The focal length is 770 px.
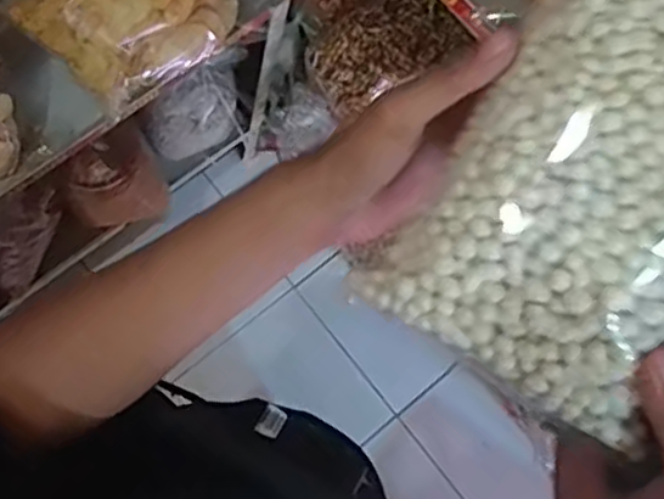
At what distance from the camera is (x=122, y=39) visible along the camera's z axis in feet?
2.663

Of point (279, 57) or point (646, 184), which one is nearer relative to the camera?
point (646, 184)

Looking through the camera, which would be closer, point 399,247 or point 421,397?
point 399,247

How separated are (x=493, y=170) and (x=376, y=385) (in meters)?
1.201

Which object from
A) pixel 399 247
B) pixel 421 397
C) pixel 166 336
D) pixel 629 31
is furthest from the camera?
pixel 421 397

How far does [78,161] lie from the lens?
110.6cm

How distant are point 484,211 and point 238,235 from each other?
12.6cm

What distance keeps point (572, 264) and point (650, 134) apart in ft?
0.182

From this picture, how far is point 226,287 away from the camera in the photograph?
40.4 centimetres

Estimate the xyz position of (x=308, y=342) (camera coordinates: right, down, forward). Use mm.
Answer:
(-51, 170, 1487)

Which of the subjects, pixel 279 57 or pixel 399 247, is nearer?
pixel 399 247

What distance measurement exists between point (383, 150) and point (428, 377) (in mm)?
1194

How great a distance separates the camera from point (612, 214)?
30.3cm

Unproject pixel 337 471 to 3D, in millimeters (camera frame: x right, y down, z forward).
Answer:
(1, 144, 535)

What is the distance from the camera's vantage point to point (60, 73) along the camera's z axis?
915 mm

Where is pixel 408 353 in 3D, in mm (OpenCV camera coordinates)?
(132, 186, 1489)

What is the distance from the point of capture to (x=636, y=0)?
296 mm

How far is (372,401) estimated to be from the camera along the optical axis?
1480 mm

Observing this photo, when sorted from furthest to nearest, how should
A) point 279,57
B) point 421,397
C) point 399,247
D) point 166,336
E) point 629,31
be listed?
point 421,397
point 279,57
point 166,336
point 399,247
point 629,31

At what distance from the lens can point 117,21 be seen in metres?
0.806

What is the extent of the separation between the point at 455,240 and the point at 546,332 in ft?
0.159

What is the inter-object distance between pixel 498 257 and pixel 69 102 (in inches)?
30.46

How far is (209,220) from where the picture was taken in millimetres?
386
